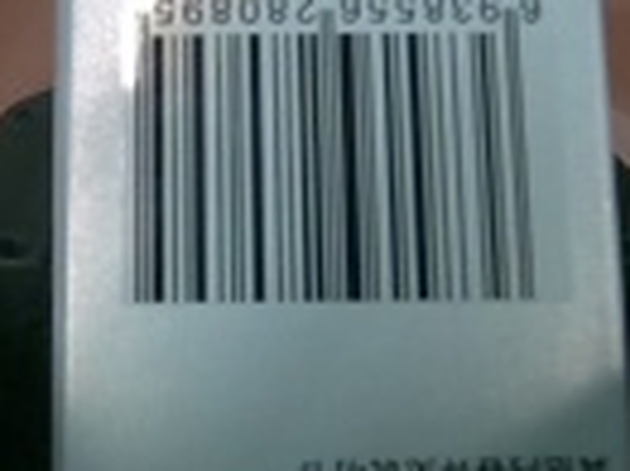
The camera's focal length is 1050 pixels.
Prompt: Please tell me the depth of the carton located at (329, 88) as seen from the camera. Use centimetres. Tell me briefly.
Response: Looking through the camera, the carton located at (329, 88) is about 7 centimetres away.

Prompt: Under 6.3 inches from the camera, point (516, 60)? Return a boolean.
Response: true

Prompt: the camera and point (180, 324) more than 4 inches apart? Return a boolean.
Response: false

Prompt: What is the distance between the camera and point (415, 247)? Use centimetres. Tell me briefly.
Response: From the lens, point (415, 247) is about 7 centimetres away.

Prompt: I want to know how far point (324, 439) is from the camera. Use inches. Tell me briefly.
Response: From the viewpoint of this photo, point (324, 439) is 3 inches away.

